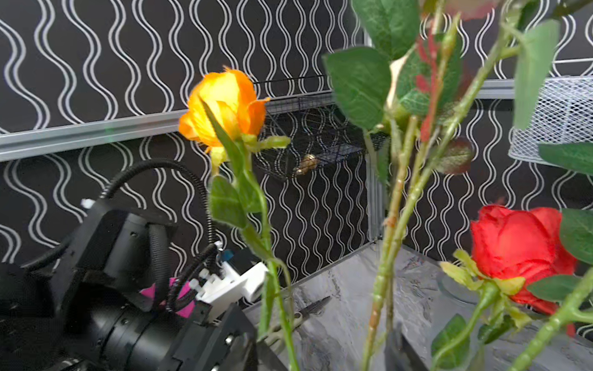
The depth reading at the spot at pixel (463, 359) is 179 mm.
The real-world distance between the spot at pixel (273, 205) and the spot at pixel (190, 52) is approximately 329 mm.
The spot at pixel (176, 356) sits 226 mm from the camera.
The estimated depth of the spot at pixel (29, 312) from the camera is 219 mm.
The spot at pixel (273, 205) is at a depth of 669 mm.
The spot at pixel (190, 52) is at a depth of 510 mm.
